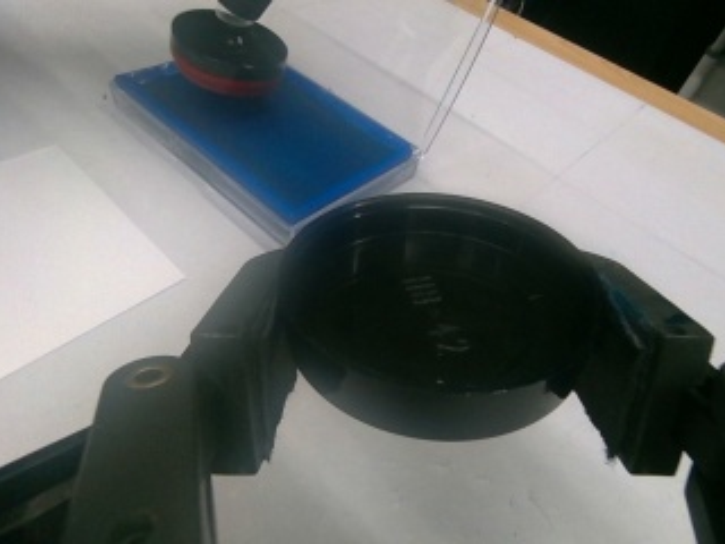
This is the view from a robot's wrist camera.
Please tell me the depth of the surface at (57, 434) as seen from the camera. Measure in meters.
Approximately 0.149 m.
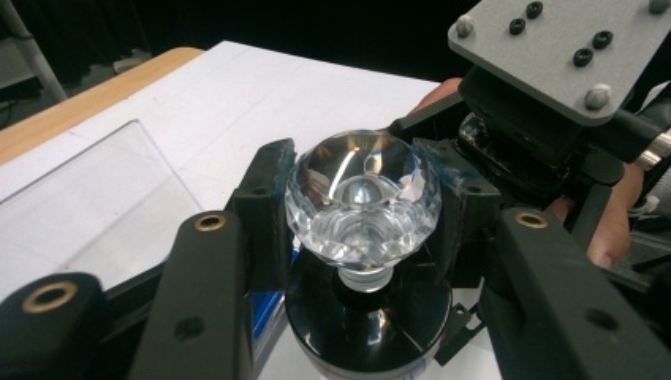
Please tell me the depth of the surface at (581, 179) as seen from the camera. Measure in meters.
Approximately 0.137 m.
